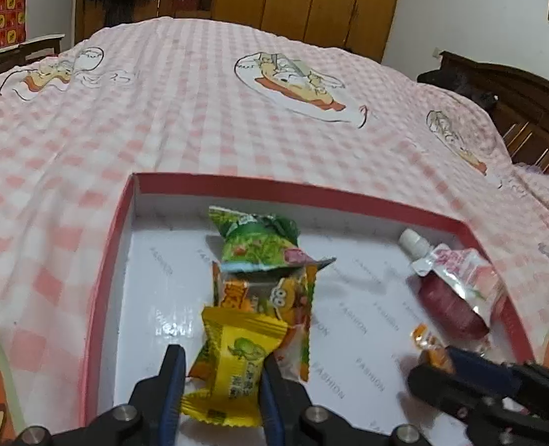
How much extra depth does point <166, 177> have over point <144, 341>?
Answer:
2.0 inches farther.
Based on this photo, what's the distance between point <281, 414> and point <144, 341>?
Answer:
2.9 inches
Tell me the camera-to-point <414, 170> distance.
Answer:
It's roughly 17.2 inches from the lens.
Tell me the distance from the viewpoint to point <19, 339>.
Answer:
Somewhere near 3.3 inches.
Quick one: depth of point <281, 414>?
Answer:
2.9 inches, roughly.
